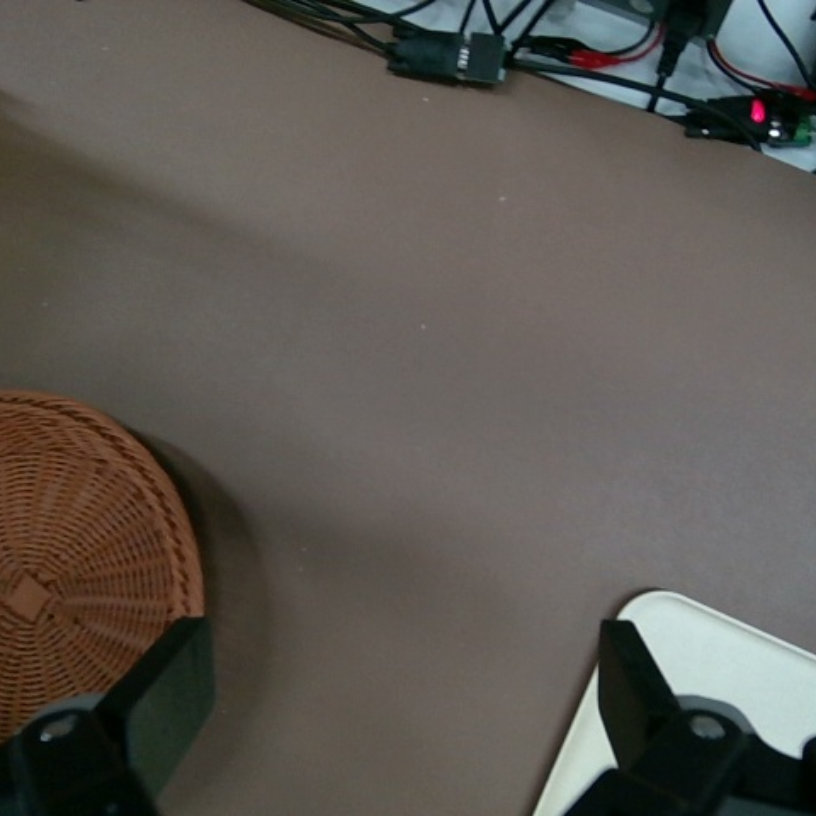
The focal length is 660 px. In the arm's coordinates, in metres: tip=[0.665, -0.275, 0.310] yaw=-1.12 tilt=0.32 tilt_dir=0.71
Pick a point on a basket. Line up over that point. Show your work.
Basket: pixel (33, 594)
Spot straight below the gripper: (479, 552)
Error right in the picture ≈ -0.317 m
Error up in the picture ≈ -0.026 m
Picture right, in the arm's axes = (cos(yaw), sin(yaw)) = (cos(-1.12), sin(-1.12)) = (0.436, -0.900)
Picture up, in the arm's axes = (-sin(yaw), cos(yaw)) = (0.900, 0.436)
Move = error right × picture right + error up × picture up = -0.317 × (0.436, -0.900) + (-0.026) × (0.900, 0.436) = (-0.162, 0.274) m
New position = tip + move = (0.665, -0.275) + (-0.162, 0.274) = (0.503, -0.001) m
Length of the move = √((-0.162)² + 0.274²) = 0.318 m
Lined up to begin with (within 0.02 m)? 0.318 ≥ 0.02, so no
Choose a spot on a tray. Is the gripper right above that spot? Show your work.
Tray: pixel (798, 699)
Spot straight below the gripper: (479, 552)
Error right in the picture ≈ 0.211 m
Error up in the picture ≈ -0.097 m
Picture right, in the arm's axes = (cos(yaw), sin(yaw)) = (cos(-1.12), sin(-1.12)) = (0.436, -0.900)
Picture up, in the arm's axes = (-sin(yaw), cos(yaw)) = (0.900, 0.436)
Move = error right × picture right + error up × picture up = 0.211 × (0.436, -0.900) + (-0.097) × (0.900, 0.436) = (0.005, -0.232) m
New position = tip + move = (0.665, -0.275) + (0.005, -0.232) = (0.670, -0.507) m
Length of the move = √(0.005² + (-0.232)²) = 0.232 m
Lined up (within 0.02 m)? 0.232 ≥ 0.02, so no
